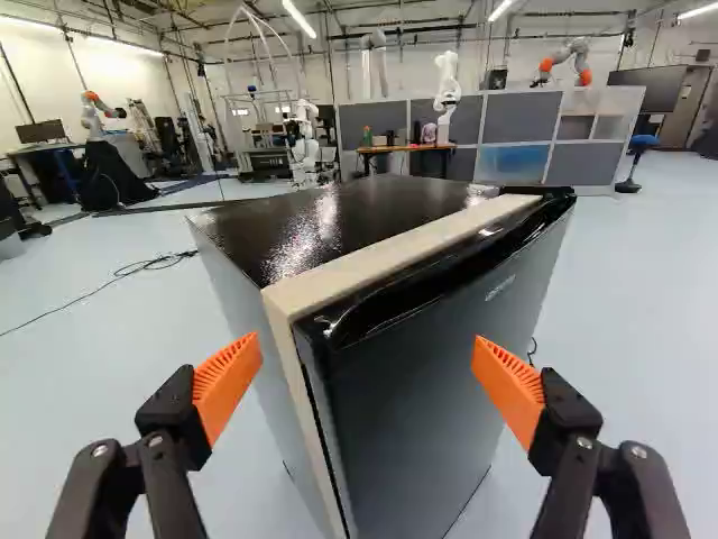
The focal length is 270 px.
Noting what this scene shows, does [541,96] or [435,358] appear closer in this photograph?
[435,358]

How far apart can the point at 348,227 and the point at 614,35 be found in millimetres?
10260

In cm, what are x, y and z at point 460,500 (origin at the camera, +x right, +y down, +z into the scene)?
(22.2, 53.6, 64.8)

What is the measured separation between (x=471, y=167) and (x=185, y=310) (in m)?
3.464

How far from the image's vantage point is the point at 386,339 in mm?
206

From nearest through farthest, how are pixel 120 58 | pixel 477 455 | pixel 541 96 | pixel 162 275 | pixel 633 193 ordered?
pixel 477 455 → pixel 162 275 → pixel 541 96 → pixel 633 193 → pixel 120 58

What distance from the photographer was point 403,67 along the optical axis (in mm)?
7129

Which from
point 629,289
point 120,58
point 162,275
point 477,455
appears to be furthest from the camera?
point 120,58

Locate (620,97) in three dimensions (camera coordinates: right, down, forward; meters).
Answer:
(2.895, -2.118, 2.967)

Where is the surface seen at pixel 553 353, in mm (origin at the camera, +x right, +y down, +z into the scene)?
(844, 332, 1221)

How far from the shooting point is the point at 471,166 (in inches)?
135.68

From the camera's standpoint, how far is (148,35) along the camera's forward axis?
578.2cm

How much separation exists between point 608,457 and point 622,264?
2489 mm

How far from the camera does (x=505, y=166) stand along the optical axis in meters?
3.424

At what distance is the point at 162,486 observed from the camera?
3.37 inches

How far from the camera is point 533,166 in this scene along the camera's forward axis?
11.157ft

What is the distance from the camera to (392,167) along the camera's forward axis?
3.469 m

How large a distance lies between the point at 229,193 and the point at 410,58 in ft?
19.811

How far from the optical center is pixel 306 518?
0.732 meters

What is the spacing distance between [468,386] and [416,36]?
9.132 metres

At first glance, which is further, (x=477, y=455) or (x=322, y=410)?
(x=477, y=455)

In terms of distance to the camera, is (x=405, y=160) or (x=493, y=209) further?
(x=405, y=160)

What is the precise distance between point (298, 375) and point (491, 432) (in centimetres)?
58.3
